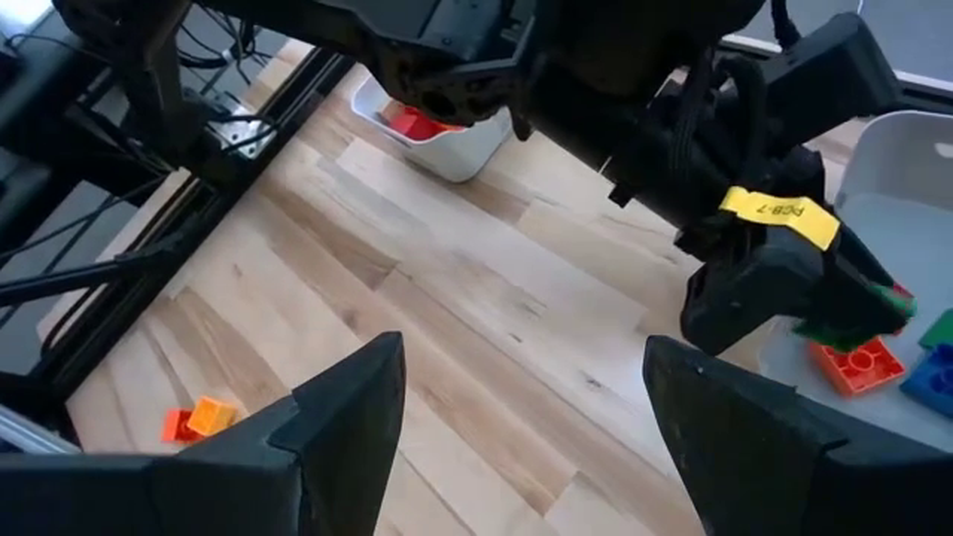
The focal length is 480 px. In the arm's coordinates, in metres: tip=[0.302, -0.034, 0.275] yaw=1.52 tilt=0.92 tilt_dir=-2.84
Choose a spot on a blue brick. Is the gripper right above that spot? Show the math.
Blue brick: at (928, 386)
Where the gripper would land: (665, 469)
Gap right in the picture ≈ 0.156 m
Gap up in the picture ≈ 0.038 m
Picture right, in the arm's axes = (cos(yaw), sin(yaw)) = (cos(1.52), sin(1.52)) = (0.051, 0.999)
Picture up, in the arm's axes = (-sin(yaw), cos(yaw)) = (-0.999, 0.051)
Move = gap right * picture right + gap up * picture up = 0.156 * (0.051, 0.999) + 0.038 * (-0.999, 0.051) = (-0.030, 0.158) m
New position = tip + move = (0.302, -0.034) + (-0.030, 0.158) = (0.272, 0.124) m
Distance to move = sqrt((-0.030)^2 + 0.158^2) = 0.161 m
Lined up (within 0.02 m)? 0.161 >= 0.02, so no
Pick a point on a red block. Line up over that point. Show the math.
Red block: at (861, 369)
Where the gripper would land: (665, 469)
Gap right in the picture ≈ 0.128 m
Gap up in the picture ≈ 0.052 m
Picture right, in the arm's axes = (cos(yaw), sin(yaw)) = (cos(1.52), sin(1.52)) = (0.051, 0.999)
Picture up, in the arm's axes = (-sin(yaw), cos(yaw)) = (-0.999, 0.051)
Move = gap right * picture right + gap up * picture up = 0.128 * (0.051, 0.999) + 0.052 * (-0.999, 0.051) = (-0.045, 0.131) m
New position = tip + move = (0.302, -0.034) + (-0.045, 0.131) = (0.257, 0.097) m
Distance to move = sqrt((-0.045)^2 + 0.131^2) = 0.139 m
Lined up already (within 0.02 m)? 0.139 >= 0.02, so no
